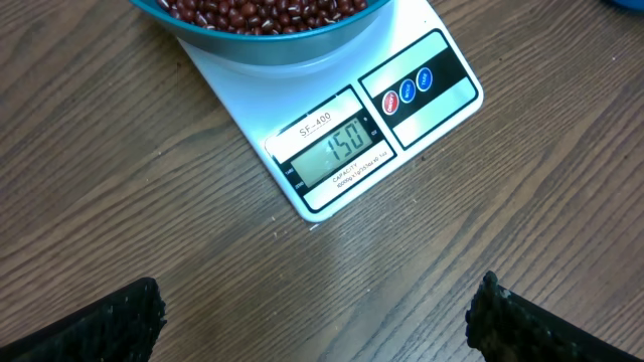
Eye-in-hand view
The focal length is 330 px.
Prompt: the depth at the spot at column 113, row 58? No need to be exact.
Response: 0.22 m.

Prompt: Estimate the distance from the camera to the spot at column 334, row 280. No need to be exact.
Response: 0.22 m.

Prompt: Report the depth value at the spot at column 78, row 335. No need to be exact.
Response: 0.06 m.

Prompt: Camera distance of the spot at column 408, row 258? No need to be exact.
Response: 0.22 m.

